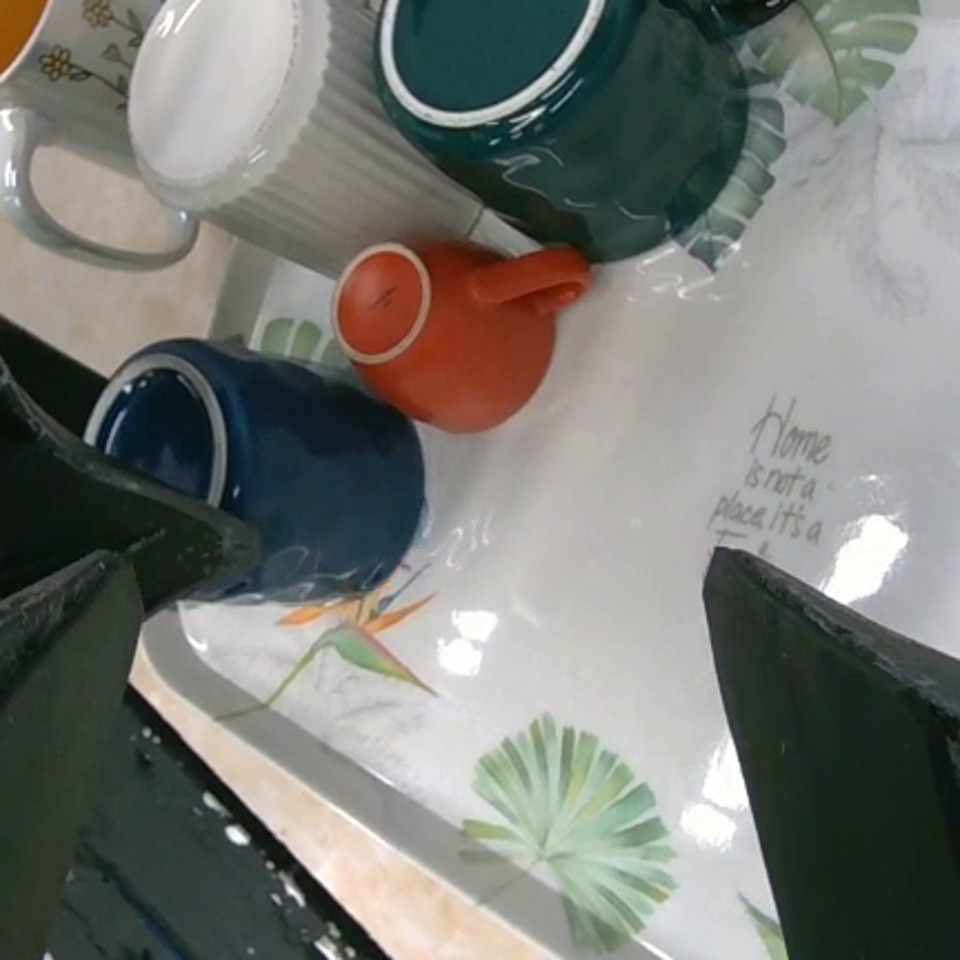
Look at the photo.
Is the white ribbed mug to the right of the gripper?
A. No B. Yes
A
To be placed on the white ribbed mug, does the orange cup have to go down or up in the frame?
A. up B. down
A
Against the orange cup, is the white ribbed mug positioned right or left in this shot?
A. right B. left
B
